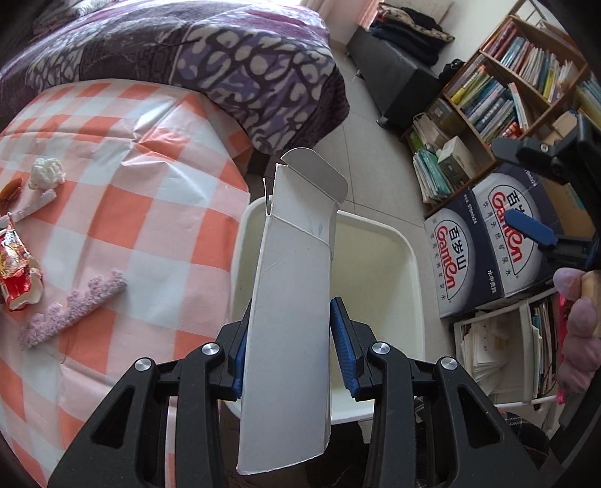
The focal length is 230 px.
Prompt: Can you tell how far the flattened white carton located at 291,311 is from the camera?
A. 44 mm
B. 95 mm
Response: B

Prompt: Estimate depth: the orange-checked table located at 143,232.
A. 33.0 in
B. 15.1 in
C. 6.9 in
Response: C

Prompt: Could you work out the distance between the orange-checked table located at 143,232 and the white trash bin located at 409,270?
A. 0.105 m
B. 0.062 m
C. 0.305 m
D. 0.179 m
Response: C

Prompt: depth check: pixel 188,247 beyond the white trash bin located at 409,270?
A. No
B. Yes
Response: A

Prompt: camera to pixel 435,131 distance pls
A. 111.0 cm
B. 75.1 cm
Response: B

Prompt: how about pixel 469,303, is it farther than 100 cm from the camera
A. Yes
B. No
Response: B

